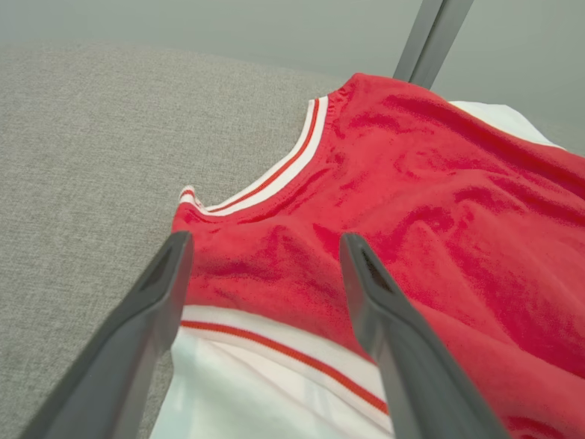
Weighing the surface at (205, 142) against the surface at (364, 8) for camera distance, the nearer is the surface at (205, 142).
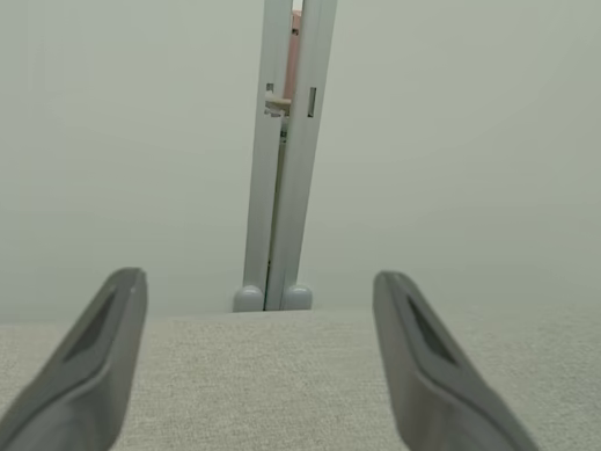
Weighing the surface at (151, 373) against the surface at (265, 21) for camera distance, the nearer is the surface at (151, 373).
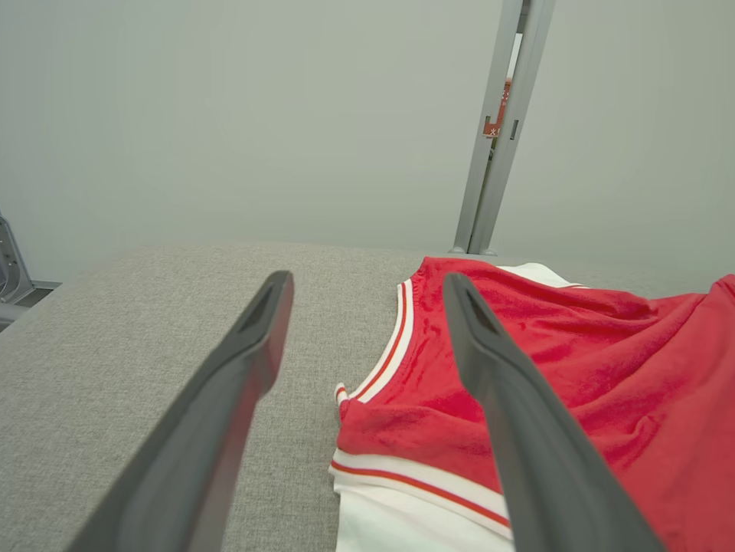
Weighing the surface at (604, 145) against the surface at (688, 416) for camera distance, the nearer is the surface at (688, 416).
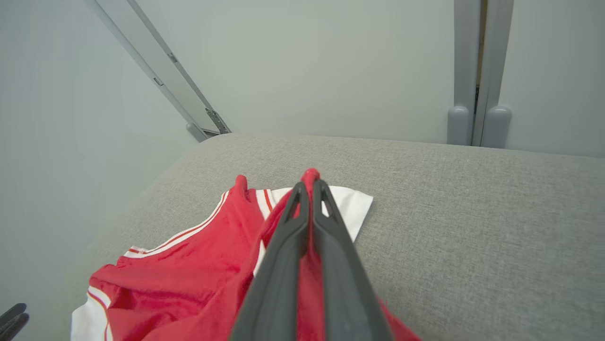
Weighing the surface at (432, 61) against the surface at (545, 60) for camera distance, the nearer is the surface at (545, 60).
